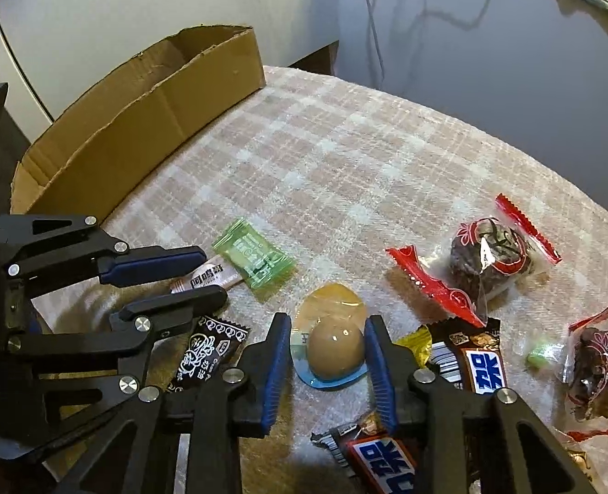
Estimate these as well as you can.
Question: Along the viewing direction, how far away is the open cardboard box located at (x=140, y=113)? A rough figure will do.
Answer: roughly 0.16 metres

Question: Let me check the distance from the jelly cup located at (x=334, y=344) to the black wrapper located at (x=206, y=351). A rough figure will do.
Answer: roughly 0.06 metres

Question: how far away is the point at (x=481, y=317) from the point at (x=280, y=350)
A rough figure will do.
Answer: roughly 0.08 metres

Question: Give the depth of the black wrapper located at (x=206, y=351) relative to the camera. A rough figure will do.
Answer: roughly 0.12 metres

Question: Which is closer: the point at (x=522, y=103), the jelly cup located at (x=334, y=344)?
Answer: the jelly cup located at (x=334, y=344)

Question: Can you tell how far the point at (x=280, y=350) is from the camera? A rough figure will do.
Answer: roughly 0.09 metres

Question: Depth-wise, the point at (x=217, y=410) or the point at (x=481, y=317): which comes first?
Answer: the point at (x=217, y=410)

